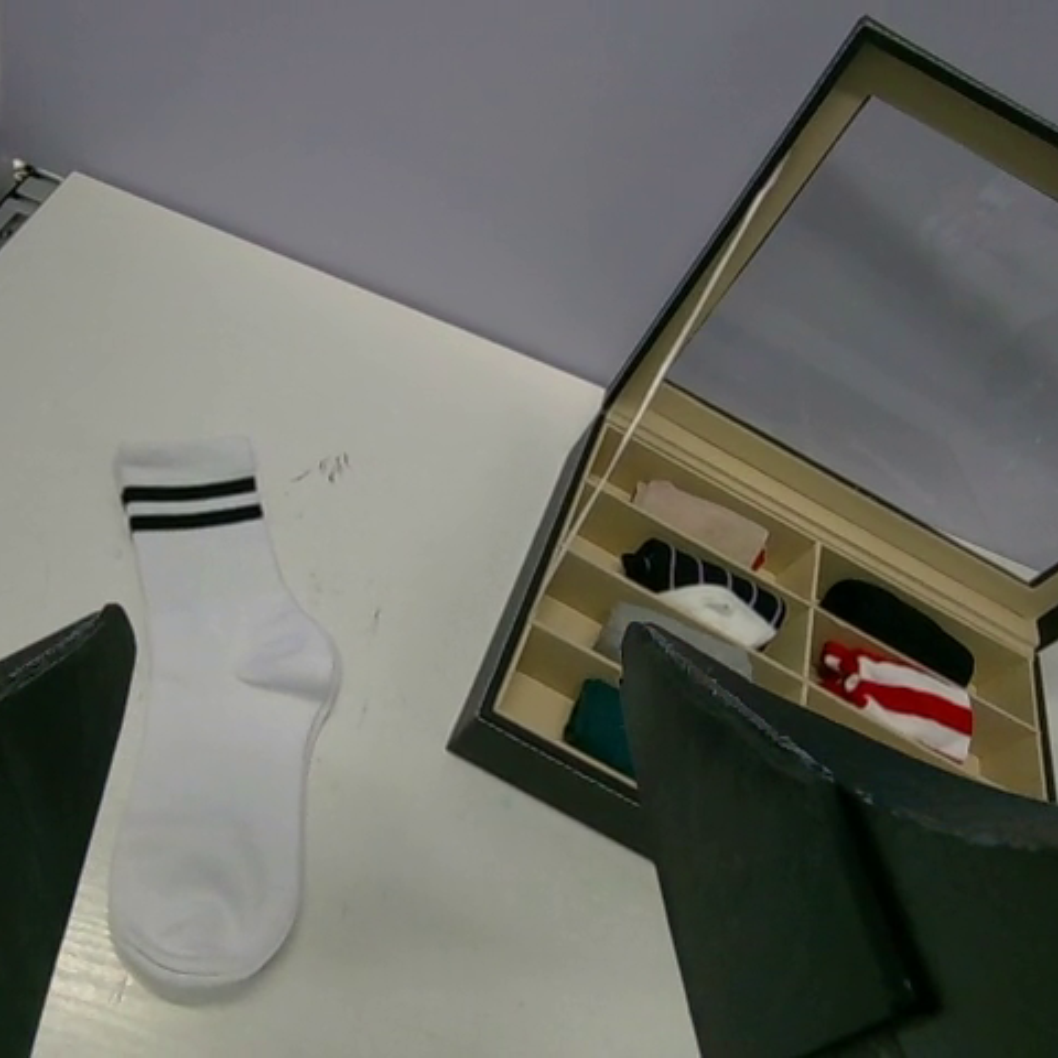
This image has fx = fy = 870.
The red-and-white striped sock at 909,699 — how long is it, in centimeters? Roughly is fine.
About 10 centimeters, I think.

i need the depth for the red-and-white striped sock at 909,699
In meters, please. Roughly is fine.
It's about 0.50 meters away.

